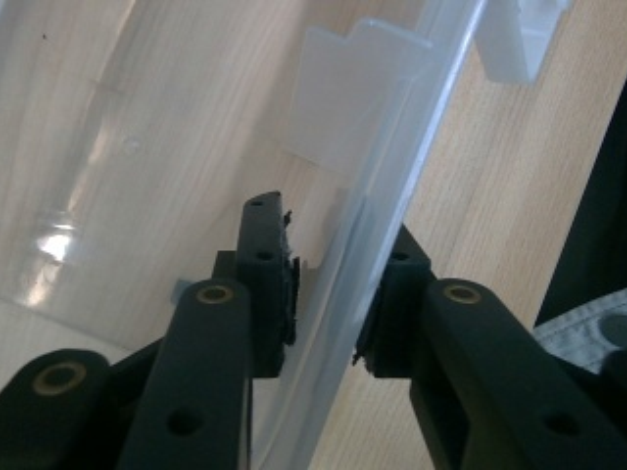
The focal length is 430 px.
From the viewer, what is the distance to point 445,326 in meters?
0.06

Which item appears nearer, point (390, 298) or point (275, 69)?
point (390, 298)

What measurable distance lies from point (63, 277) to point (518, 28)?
16.2 cm

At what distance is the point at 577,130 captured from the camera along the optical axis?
17.7cm

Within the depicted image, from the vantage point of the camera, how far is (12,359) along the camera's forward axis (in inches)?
5.95

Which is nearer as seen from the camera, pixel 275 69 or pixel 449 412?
pixel 449 412

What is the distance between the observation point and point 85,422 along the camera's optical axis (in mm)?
47

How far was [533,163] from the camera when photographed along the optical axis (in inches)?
6.90

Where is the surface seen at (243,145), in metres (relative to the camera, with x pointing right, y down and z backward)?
(-0.027, -0.034, -0.162)

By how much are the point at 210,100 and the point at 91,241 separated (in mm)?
70

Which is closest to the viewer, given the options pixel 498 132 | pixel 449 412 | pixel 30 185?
pixel 449 412

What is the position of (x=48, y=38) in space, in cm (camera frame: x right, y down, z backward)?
(-10.1, -7.5, -15.3)

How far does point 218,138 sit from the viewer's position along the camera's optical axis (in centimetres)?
16.0

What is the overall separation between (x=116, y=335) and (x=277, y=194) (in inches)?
3.74

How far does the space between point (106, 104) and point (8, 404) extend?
135 mm

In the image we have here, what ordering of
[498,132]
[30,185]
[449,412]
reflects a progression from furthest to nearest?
1. [498,132]
2. [30,185]
3. [449,412]

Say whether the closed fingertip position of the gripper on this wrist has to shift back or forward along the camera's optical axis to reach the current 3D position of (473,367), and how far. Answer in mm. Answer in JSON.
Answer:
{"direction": "back", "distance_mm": 60}

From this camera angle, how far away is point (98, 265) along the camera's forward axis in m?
0.15

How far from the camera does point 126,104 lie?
0.16m

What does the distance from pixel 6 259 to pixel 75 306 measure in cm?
3.1

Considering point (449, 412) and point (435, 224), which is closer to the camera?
point (449, 412)

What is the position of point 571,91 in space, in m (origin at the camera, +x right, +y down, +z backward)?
(0.103, -0.058, -0.177)

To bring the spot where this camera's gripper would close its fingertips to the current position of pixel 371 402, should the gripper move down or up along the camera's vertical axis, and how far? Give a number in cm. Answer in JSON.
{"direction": "down", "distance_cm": 5.8}

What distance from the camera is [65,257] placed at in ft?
0.50

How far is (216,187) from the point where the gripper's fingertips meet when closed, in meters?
0.07

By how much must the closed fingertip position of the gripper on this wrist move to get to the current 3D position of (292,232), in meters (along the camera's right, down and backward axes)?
(-0.009, -0.009, -0.051)

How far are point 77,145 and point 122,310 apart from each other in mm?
65
